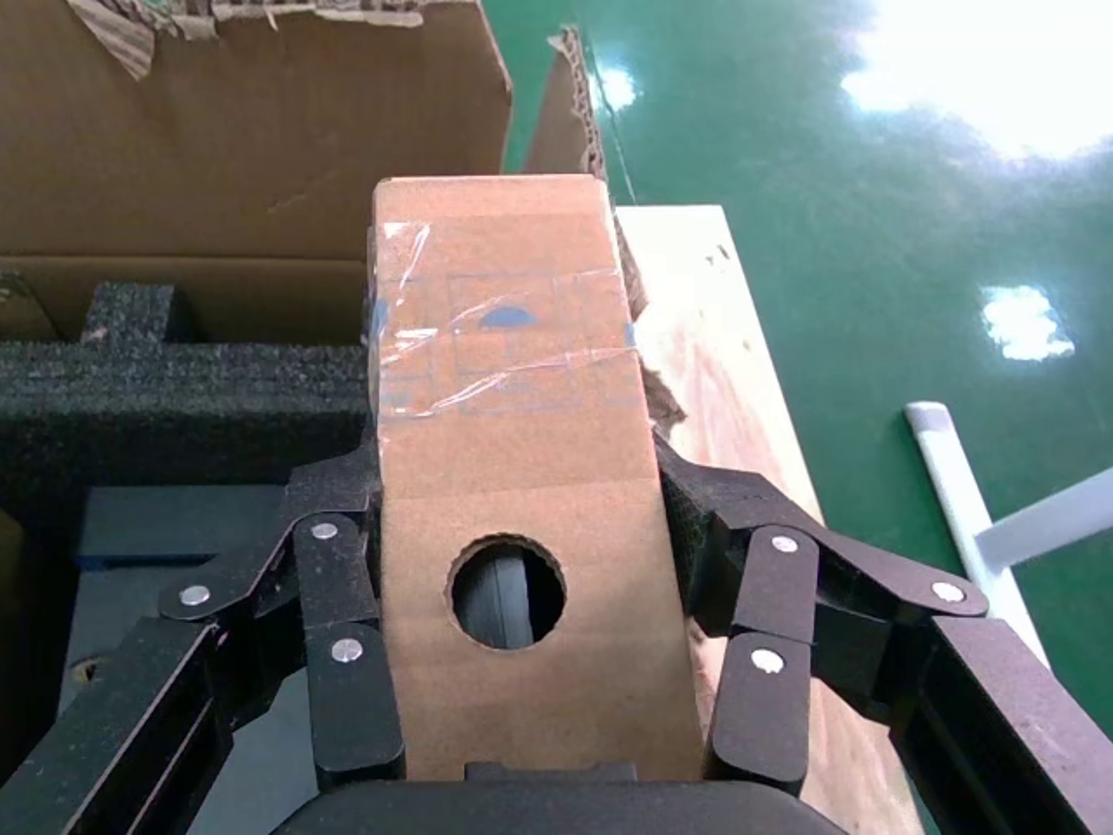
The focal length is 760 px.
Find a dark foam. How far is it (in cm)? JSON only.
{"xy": [155, 409], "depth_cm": 35.7}
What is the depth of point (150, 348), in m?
0.371
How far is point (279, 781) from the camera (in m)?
0.360
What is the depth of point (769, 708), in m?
0.083
